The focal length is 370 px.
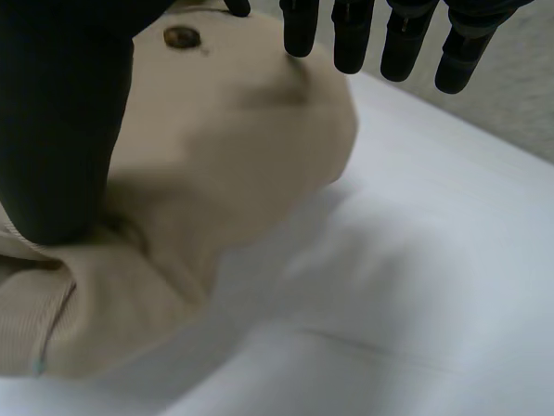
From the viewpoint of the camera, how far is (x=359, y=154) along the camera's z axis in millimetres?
344

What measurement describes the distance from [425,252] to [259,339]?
138mm

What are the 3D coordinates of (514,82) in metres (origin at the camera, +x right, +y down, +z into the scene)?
(0.344, -0.182, 0.517)

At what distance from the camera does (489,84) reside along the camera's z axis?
1.775ft

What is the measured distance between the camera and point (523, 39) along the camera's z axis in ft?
1.628

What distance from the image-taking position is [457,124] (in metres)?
0.542

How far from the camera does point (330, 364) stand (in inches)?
6.33

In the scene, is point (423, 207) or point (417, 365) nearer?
point (417, 365)

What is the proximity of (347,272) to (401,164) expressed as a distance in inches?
7.13

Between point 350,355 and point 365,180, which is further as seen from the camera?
point 365,180

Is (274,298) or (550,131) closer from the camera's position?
(274,298)

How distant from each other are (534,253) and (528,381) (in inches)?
5.33

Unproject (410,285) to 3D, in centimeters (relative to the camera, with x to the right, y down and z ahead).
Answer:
(7.9, 4.6, 21.4)

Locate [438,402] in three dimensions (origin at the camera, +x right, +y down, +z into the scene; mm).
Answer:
(70, 85, 158)

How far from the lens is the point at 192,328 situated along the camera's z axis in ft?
0.525

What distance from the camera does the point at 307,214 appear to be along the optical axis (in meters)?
0.246

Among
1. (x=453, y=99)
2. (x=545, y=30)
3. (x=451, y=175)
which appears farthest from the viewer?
(x=453, y=99)

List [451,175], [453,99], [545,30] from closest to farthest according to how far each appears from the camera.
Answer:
1. [451,175]
2. [545,30]
3. [453,99]

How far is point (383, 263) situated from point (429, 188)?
133 mm

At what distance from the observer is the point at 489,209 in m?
0.324

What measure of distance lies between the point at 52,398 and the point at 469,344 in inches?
7.40

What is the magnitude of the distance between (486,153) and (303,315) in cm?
39.7

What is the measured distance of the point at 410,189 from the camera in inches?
12.36
